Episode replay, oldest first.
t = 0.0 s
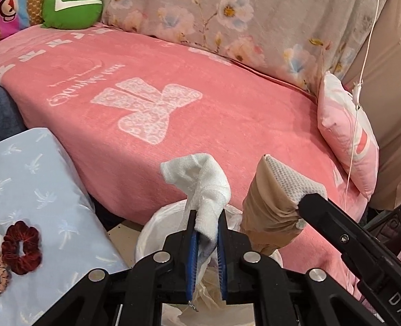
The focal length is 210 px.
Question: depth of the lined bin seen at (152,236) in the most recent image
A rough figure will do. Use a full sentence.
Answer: The camera depth at the lined bin seen at (152,236) in the most recent image is 326 millimeters.

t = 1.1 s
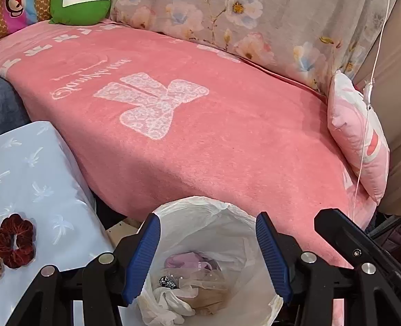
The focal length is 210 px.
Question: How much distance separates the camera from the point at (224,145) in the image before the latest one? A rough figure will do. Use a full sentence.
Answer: By my estimate, the point at (224,145) in the image before the latest one is 473 millimeters from the camera.

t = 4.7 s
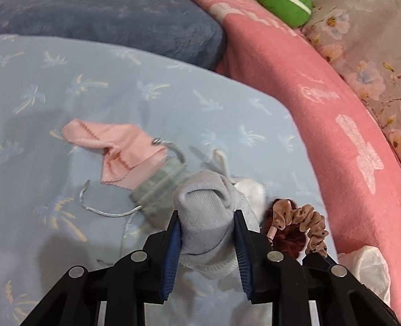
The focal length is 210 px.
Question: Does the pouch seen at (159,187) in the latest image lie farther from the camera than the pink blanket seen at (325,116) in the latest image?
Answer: Nope

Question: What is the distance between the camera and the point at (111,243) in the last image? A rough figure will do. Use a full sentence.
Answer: The range from the camera to the point at (111,243) in the last image is 170 millimeters.

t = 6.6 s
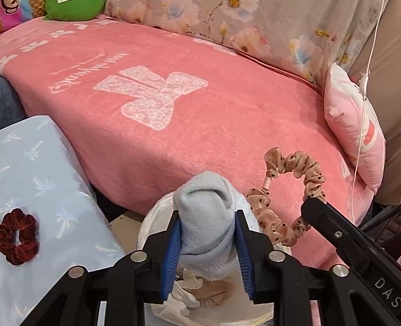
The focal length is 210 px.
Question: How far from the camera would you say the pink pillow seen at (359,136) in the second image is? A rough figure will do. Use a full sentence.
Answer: The estimated depth of the pink pillow seen at (359,136) in the second image from the camera is 473 millimeters.

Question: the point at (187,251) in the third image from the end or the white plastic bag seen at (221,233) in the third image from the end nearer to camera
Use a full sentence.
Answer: Between the point at (187,251) in the third image from the end and the white plastic bag seen at (221,233) in the third image from the end, the one more in the foreground is the white plastic bag seen at (221,233) in the third image from the end.

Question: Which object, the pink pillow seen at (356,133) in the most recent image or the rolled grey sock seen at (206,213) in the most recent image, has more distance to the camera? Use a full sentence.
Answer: As for the pink pillow seen at (356,133) in the most recent image and the rolled grey sock seen at (206,213) in the most recent image, the farther away is the pink pillow.

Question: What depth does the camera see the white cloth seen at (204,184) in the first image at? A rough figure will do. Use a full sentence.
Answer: The depth of the white cloth seen at (204,184) in the first image is 132 millimeters.

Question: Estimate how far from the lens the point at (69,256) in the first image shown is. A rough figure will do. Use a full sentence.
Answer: The depth of the point at (69,256) in the first image shown is 260 millimeters.

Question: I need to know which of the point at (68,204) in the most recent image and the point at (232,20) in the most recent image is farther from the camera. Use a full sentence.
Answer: Of the point at (68,204) in the most recent image and the point at (232,20) in the most recent image, the more remote from the camera is the point at (232,20) in the most recent image.

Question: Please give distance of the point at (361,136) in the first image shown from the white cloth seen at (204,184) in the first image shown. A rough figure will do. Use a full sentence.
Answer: Going straight from the point at (361,136) in the first image shown to the white cloth seen at (204,184) in the first image shown covers 634 millimeters.

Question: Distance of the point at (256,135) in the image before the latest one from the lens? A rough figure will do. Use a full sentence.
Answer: The point at (256,135) in the image before the latest one has a depth from the camera of 335 millimeters.

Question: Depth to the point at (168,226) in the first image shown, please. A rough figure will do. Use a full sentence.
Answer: The distance from the camera to the point at (168,226) in the first image shown is 369 millimeters.

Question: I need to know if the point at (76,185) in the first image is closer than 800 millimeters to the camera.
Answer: Yep

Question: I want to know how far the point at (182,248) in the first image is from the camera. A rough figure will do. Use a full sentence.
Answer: The estimated depth of the point at (182,248) in the first image from the camera is 86 millimeters.

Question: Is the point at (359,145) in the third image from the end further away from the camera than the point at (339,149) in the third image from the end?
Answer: Nope

